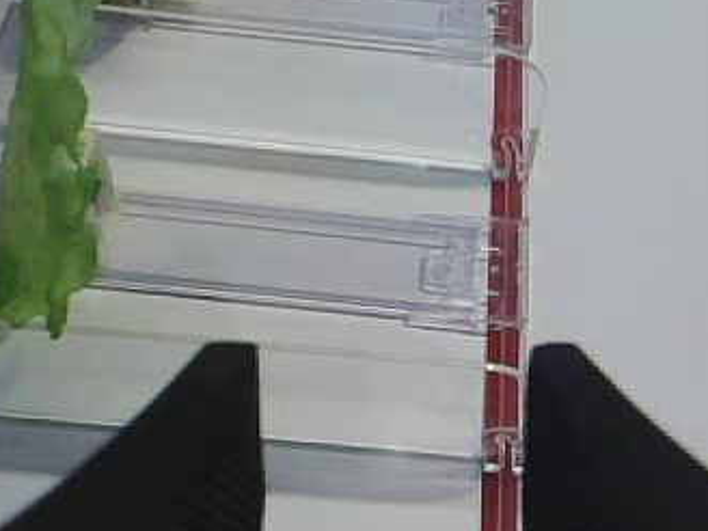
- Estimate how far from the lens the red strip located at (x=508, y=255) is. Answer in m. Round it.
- around 0.34 metres
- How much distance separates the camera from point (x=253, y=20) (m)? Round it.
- around 0.39 metres
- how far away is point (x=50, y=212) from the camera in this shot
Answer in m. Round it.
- around 0.25 metres
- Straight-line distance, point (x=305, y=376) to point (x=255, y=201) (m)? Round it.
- around 0.07 metres
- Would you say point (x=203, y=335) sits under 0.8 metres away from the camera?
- yes
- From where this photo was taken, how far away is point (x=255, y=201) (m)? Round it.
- around 0.35 metres
